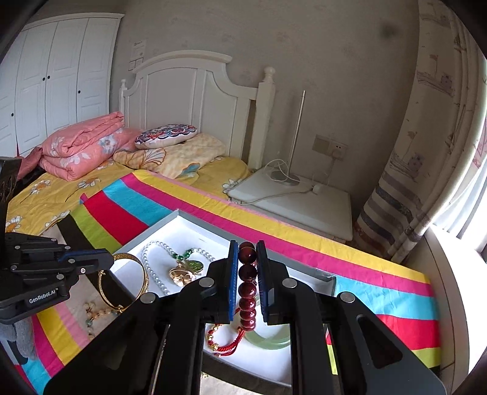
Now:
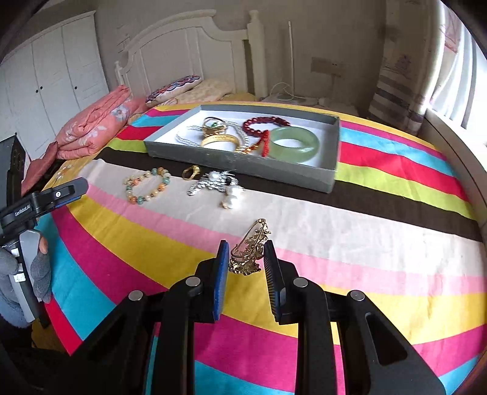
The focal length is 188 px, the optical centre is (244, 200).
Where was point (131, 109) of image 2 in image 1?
[119, 143]
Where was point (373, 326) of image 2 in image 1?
on the gripper
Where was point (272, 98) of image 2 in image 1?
[264, 173]
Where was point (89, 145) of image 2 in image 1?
[69, 171]
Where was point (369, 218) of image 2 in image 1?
out of view
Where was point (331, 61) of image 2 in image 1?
[336, 142]
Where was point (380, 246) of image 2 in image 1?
out of view
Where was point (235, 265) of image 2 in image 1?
out of view
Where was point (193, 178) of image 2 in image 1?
hidden
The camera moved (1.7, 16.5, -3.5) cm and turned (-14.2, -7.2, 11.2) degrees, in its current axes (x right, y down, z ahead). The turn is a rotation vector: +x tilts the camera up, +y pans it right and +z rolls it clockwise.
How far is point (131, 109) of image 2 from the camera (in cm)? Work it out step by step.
In image 1: (119, 143)
Lens distortion: too large to triangulate
Estimated depth ≈ 100.6 cm
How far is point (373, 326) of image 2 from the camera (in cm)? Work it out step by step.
In image 1: it moves with the camera, so can't triangulate
Estimated depth ≈ 4.4 cm
